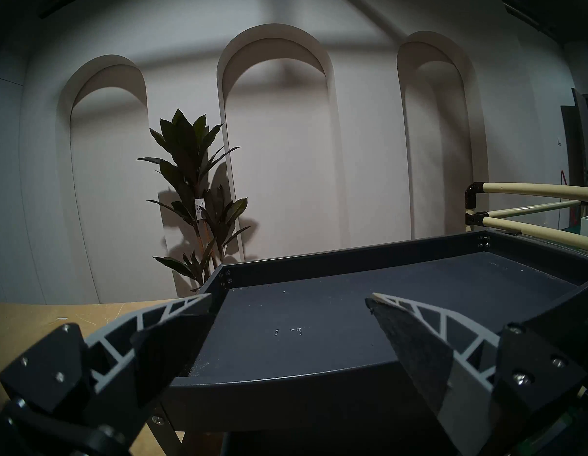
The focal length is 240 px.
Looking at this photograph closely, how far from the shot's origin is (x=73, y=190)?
5.387 feet

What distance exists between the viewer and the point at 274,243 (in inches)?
74.48

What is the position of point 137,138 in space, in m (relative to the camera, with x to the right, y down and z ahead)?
(-1.185, -0.676, 1.656)

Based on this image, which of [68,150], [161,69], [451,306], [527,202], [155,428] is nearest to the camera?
[155,428]

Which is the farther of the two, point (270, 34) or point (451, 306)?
point (270, 34)

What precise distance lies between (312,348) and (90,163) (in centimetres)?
222.1

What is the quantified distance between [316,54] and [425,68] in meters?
0.987

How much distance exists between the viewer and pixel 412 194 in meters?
1.955

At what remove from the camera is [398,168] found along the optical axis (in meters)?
1.707

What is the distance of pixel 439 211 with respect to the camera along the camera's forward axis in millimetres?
2001

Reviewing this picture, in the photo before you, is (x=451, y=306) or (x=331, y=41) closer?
(x=451, y=306)

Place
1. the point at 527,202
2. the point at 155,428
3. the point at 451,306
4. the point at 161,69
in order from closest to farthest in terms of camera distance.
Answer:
the point at 155,428 → the point at 451,306 → the point at 161,69 → the point at 527,202

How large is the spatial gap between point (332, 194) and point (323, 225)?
0.825 feet

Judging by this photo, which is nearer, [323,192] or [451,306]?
[451,306]

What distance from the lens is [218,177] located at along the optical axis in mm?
1586

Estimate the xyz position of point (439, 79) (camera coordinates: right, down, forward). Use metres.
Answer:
(1.284, -1.311, 1.843)

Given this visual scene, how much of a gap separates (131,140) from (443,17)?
9.099 feet

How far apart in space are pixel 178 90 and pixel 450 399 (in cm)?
190.6

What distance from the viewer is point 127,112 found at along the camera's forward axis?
1618 millimetres

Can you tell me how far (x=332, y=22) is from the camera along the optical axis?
4.980 feet

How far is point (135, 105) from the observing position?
1.616 meters

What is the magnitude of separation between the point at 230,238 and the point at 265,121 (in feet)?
2.984

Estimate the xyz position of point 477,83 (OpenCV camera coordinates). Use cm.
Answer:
(157.2, -124.4, 169.2)
